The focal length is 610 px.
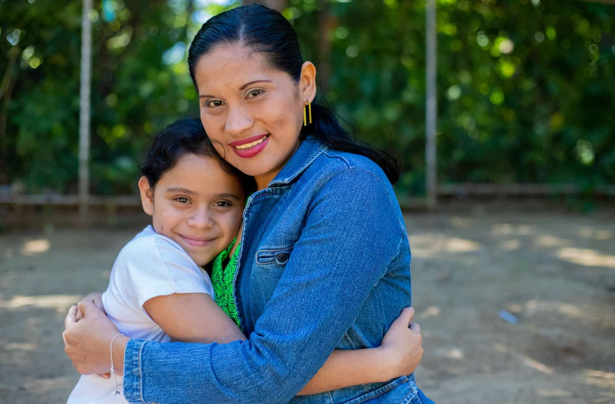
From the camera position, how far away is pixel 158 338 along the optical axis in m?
1.76

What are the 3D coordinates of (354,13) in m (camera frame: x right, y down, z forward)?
(0.52, -2.11, 6.84)

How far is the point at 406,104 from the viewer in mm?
6766

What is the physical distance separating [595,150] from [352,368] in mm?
6705

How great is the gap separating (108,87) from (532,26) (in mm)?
4966

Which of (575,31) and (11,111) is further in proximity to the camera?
(575,31)

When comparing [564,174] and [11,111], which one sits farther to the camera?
[564,174]

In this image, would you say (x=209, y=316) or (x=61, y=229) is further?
(x=61, y=229)

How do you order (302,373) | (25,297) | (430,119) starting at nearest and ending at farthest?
1. (302,373)
2. (25,297)
3. (430,119)

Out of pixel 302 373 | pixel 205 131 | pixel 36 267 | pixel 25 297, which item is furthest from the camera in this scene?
pixel 36 267

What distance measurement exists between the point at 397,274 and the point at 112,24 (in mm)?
5910

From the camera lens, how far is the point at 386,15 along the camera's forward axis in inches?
274

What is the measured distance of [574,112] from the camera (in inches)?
289

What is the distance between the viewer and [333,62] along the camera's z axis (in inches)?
271

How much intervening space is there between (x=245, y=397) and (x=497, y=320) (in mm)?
2768

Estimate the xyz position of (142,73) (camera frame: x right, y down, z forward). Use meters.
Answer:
(-1.75, -1.36, 6.46)

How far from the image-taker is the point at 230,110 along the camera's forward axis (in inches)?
65.1

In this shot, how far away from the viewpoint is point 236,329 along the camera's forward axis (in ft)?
5.17

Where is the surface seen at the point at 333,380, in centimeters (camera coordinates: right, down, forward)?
(6, 43, 147)

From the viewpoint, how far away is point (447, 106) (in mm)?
6965

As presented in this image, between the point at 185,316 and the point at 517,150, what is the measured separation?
647cm

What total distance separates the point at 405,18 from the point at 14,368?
5.59 meters

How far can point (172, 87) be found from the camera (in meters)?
6.44
